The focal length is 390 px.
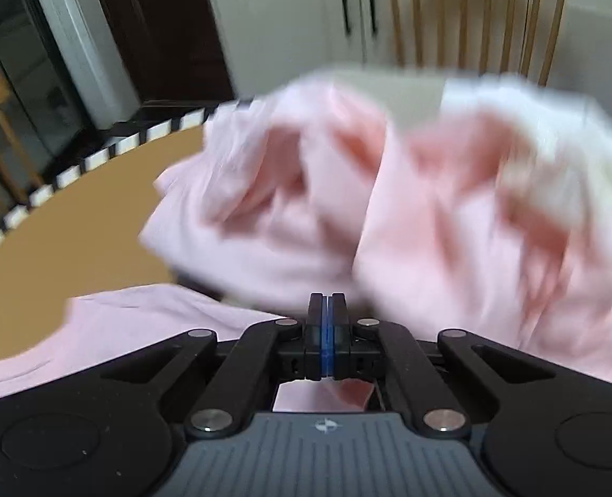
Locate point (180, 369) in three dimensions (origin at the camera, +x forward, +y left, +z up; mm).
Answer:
(74, 25, -25)

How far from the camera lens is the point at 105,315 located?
26.1 cm

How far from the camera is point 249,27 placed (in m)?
1.107

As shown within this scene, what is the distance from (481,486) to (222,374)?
0.166 ft

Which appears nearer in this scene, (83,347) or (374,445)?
(374,445)

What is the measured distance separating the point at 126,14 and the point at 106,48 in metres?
0.262

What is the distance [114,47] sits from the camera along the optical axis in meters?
1.885

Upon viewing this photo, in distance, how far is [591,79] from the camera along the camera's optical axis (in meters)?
0.830

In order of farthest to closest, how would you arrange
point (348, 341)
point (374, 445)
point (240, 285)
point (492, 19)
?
1. point (492, 19)
2. point (240, 285)
3. point (348, 341)
4. point (374, 445)

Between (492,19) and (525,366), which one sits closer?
(525,366)

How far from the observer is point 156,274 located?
0.318 metres

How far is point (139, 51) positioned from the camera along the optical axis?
187.2 cm

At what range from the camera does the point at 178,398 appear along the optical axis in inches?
2.75

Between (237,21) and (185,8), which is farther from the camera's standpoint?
(185,8)

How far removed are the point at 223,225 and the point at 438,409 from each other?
18.9 cm

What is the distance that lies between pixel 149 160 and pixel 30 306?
0.201m

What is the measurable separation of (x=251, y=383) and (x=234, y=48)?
1.346m

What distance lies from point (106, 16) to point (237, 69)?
121.9cm

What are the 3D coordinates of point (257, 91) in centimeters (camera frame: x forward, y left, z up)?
(131.9, 18.0, 55.1)

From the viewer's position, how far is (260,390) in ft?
0.236

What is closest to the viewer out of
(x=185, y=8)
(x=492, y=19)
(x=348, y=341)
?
(x=348, y=341)

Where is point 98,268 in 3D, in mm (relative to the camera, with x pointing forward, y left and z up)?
(322, 188, -21)

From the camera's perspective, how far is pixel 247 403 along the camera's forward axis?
6.4 cm
